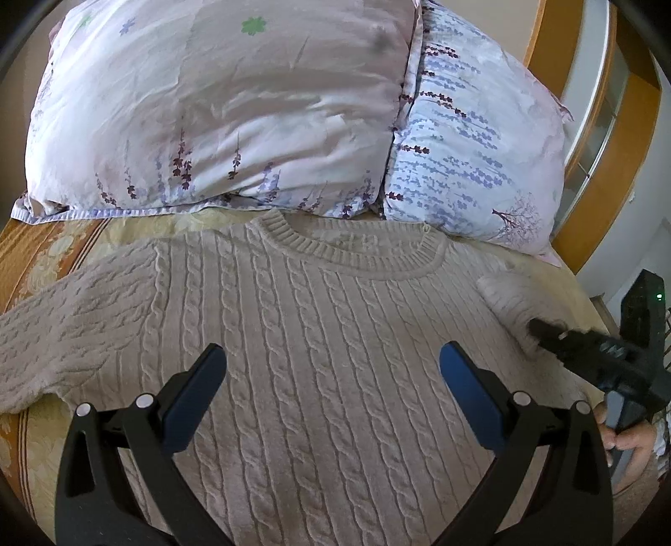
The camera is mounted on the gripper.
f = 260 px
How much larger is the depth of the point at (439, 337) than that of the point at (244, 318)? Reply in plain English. 3.1 centimetres farther.
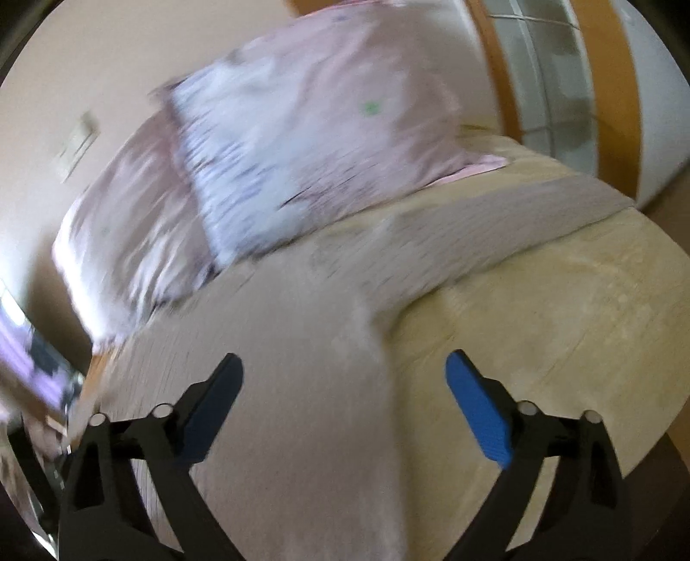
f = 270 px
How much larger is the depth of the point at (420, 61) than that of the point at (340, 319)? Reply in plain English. 6.9 centimetres farther.
